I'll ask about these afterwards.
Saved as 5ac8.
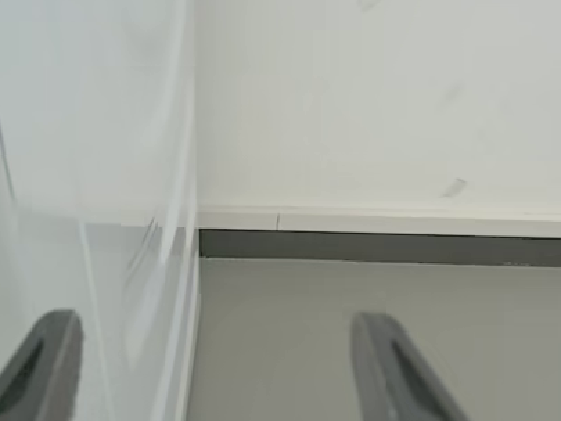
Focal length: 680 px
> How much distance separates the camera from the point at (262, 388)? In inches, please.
27.5 inches.
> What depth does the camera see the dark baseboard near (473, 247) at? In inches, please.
34.7 inches.
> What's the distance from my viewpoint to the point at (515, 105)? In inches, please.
31.4 inches.
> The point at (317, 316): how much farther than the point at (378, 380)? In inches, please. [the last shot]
27.8 inches.
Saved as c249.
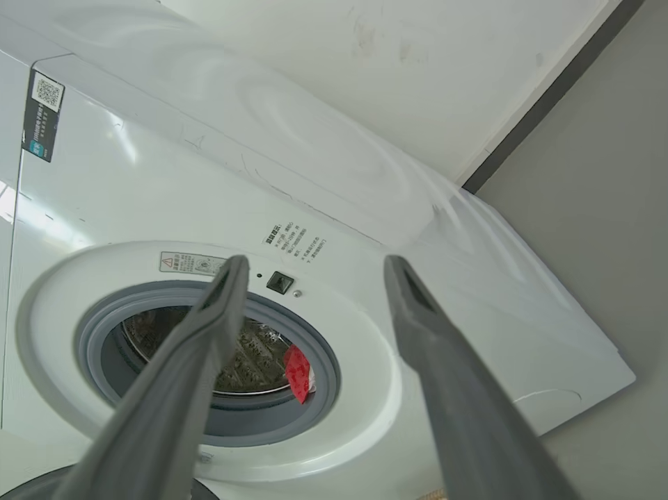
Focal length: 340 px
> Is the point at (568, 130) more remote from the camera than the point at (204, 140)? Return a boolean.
True
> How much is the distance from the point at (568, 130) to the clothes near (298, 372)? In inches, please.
29.5 inches.
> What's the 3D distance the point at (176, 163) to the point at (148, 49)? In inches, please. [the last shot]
7.6 inches.
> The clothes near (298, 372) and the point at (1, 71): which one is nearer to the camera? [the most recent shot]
The point at (1, 71).
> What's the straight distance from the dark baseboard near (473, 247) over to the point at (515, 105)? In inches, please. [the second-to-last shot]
7.2 inches.
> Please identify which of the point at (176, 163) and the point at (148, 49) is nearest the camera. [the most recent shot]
The point at (176, 163).
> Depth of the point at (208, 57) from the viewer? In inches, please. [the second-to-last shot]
30.8 inches.
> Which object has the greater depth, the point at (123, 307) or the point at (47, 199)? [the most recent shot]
The point at (123, 307).
